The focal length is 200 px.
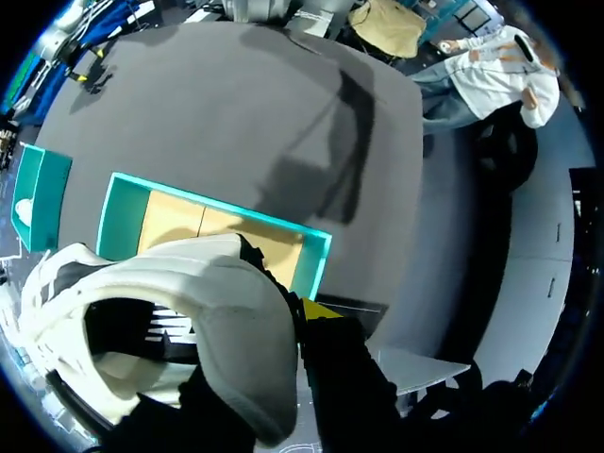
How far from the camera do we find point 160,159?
1.179 feet

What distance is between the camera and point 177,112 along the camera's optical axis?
1.196 ft

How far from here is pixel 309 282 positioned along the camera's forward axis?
29.2 cm

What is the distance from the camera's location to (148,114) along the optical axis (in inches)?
13.76

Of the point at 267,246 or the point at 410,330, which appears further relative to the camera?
the point at 410,330

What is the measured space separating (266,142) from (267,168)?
0.059 metres

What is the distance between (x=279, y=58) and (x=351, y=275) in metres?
0.592

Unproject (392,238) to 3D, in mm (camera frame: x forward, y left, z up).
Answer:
(445, -235, -30)

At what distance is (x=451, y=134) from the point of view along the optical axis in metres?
1.432

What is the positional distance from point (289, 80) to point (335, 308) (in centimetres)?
56.3

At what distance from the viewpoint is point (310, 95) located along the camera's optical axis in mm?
416

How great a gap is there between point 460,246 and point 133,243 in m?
2.193

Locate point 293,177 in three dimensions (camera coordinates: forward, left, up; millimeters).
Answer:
(407, 3, 99)

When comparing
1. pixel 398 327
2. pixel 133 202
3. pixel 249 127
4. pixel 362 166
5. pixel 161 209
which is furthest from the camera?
pixel 398 327

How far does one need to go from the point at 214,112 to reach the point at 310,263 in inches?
15.30

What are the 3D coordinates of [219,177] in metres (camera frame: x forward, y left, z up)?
(0.382, 0.156, 0.098)

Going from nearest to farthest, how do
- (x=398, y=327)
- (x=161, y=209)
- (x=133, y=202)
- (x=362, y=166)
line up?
1. (x=133, y=202)
2. (x=161, y=209)
3. (x=362, y=166)
4. (x=398, y=327)

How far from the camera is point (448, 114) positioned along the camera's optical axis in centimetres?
75.3

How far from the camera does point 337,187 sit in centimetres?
42.2

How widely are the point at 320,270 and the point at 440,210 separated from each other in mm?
1624

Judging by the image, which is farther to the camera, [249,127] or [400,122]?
[400,122]

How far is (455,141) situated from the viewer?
1.439 metres

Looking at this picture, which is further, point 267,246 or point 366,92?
point 366,92
